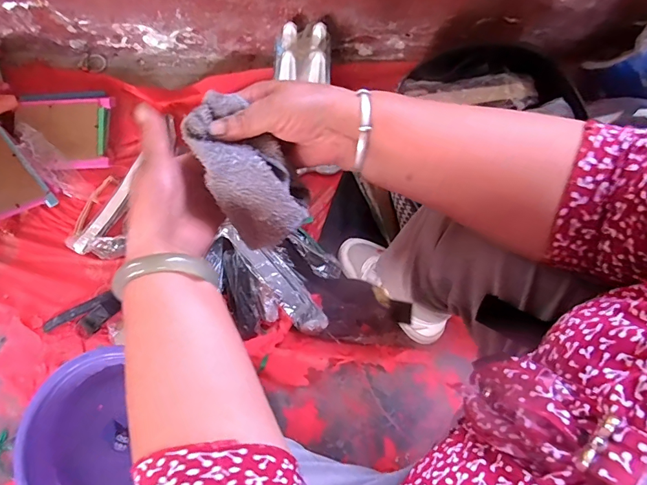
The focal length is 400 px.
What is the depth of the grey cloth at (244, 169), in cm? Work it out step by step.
Edges: (206, 92), (294, 232)
Real size ≈ 13.5 cm
Size in the image = √((294 - 206)² + (232 - 92)²) = 165 px
Distance from the camera = focal length · real size / size in the image = 400 · 13.5 / 165 = 32.7 cm
